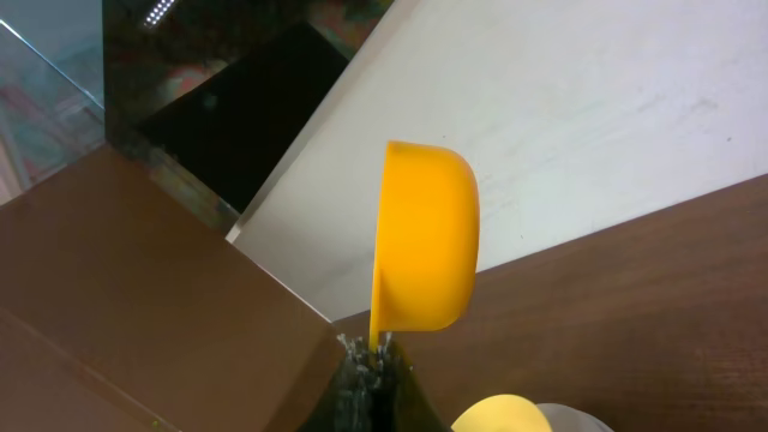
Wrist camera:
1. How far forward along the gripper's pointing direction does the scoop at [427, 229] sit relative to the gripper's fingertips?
Still 0.8 inches.
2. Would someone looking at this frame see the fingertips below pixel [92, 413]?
No.
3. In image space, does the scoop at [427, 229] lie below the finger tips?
No.
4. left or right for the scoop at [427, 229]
I'd say right.
